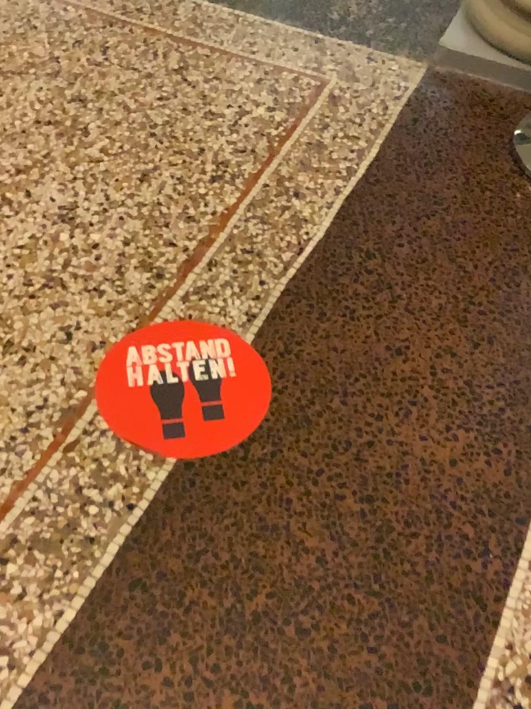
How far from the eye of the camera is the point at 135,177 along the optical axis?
75.0 inches

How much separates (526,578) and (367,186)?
91 cm

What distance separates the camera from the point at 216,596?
131cm

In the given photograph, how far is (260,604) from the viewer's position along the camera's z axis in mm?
1303

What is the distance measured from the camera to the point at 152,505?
1401mm

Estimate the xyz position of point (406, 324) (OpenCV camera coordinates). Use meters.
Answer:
(0.25, -0.05, 1.67)

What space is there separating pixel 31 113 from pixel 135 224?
1.46ft

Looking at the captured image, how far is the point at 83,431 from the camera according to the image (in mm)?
1478

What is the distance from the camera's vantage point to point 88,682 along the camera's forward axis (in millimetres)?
1211

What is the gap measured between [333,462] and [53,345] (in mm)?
528

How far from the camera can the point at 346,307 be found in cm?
170

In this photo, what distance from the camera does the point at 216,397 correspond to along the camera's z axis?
154 centimetres

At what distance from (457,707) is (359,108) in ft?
4.48

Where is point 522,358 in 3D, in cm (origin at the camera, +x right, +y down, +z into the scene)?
(45, 1, 163)

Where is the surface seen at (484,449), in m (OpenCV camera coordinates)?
(0.35, 0.15, 1.50)

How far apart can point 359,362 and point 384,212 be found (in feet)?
1.37

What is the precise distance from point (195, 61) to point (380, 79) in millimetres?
447

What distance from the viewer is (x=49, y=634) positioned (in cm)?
125
